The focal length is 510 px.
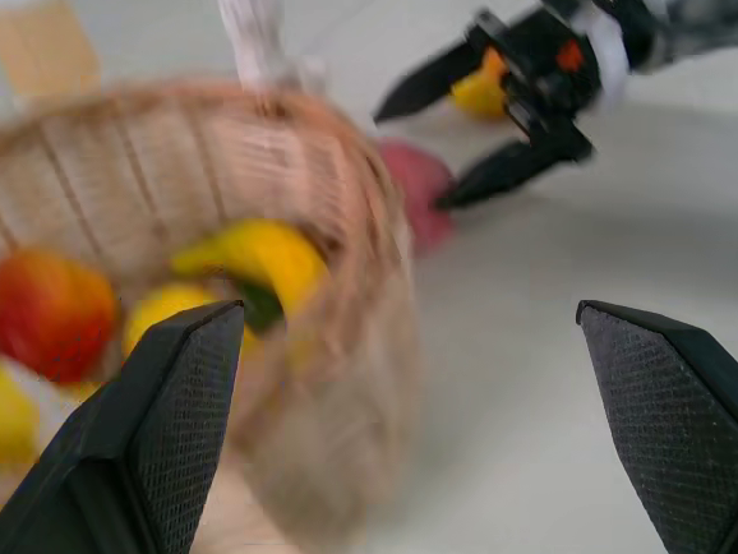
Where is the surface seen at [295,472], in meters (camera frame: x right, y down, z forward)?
(-0.021, 0.055, 0.141)

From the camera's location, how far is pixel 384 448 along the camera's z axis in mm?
191

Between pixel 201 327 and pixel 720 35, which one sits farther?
pixel 720 35

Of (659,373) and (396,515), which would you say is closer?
(659,373)

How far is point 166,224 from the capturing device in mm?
277

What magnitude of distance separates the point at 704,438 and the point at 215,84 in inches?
8.70

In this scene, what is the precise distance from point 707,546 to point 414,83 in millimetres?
301

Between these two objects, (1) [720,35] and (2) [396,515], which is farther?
(1) [720,35]

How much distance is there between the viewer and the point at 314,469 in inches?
5.86

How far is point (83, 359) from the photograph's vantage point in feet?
0.715

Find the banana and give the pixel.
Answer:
(257, 254)

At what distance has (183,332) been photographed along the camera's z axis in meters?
0.077

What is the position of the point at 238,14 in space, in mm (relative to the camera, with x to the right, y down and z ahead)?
(-51, -103, 196)

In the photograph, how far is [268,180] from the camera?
24.8 centimetres

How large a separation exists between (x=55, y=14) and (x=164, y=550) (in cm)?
40.7

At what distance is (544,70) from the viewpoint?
264 millimetres

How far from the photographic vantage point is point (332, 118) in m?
0.202

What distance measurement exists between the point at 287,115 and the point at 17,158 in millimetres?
121
